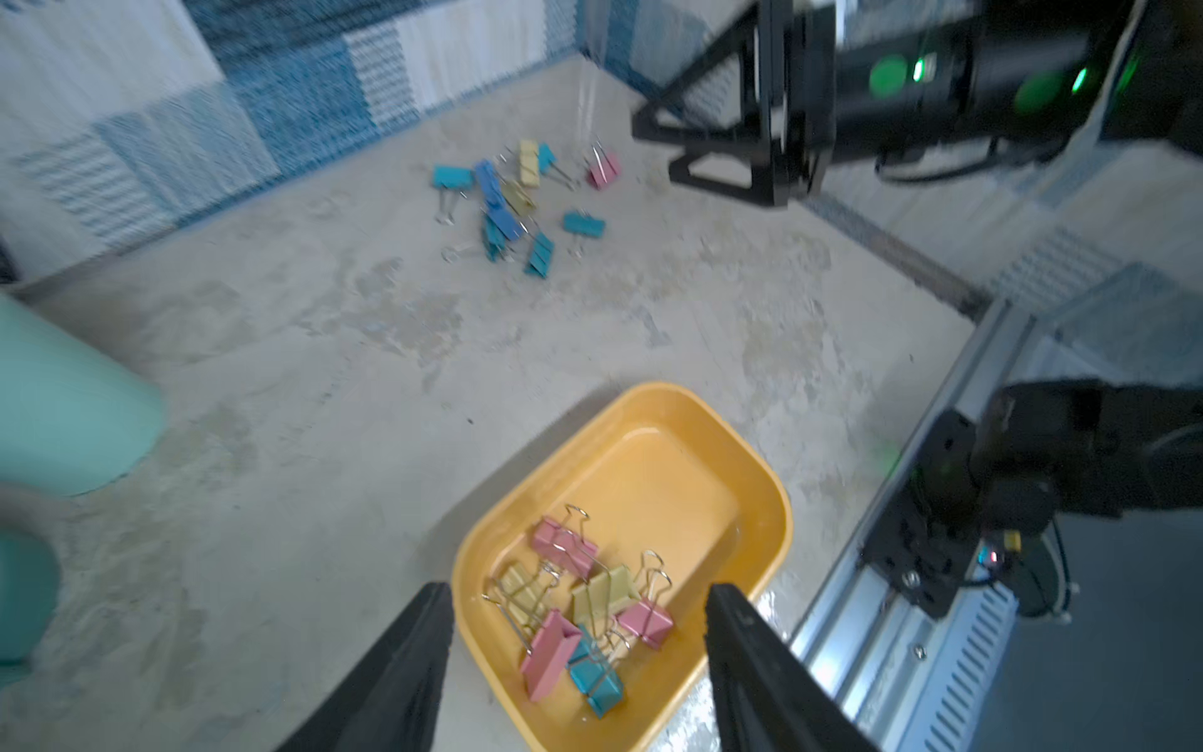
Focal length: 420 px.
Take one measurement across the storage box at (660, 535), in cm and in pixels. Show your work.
Real size ≈ 23.5 cm
Edge pixels: (498, 699), (750, 446)
Size in pixels = sqrt((750 - 498)^2 + (699 - 446)^2) = 357 px
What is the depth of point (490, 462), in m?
0.375
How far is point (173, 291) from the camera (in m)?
0.427
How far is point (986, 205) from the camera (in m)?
0.487
